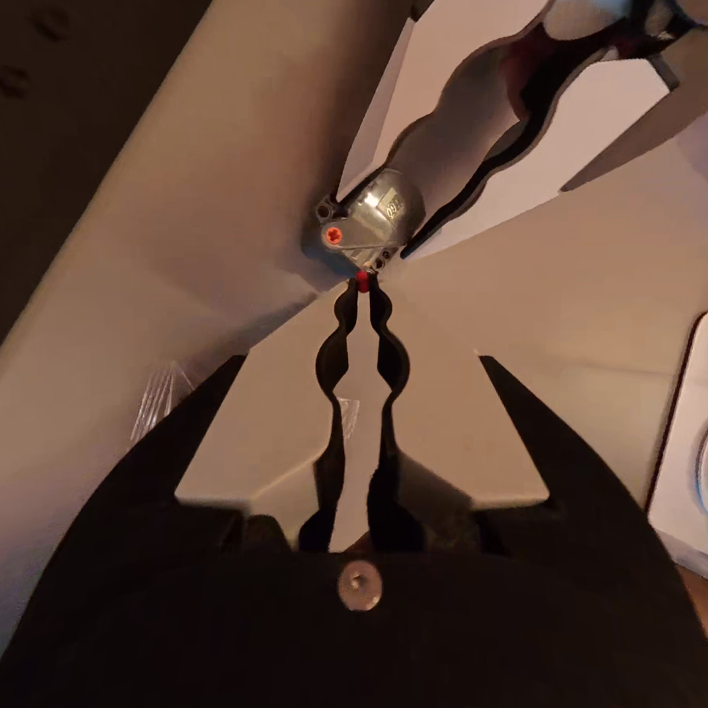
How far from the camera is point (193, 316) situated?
6.12 inches

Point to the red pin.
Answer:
[361,283]

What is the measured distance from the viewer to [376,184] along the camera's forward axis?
6.05 inches

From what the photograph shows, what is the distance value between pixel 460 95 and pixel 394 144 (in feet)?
0.308

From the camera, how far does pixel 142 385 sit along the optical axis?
0.497 feet

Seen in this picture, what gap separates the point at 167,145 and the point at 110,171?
2.3 cm

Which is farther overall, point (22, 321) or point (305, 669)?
point (22, 321)

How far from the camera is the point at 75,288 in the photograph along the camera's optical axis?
13.9 cm

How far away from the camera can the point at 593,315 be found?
0.250 meters

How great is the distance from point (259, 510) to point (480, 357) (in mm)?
60

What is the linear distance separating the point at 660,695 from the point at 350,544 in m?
0.165

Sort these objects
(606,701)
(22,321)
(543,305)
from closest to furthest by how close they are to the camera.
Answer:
(606,701) < (22,321) < (543,305)

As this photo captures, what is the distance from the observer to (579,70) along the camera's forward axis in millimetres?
111

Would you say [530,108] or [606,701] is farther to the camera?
[530,108]

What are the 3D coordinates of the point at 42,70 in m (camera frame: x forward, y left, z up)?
(0.111, 0.094, 0.087)

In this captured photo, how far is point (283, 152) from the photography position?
160 millimetres

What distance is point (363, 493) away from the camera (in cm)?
19.6

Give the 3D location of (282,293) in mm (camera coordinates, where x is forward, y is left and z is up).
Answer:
(168, 31, 28)
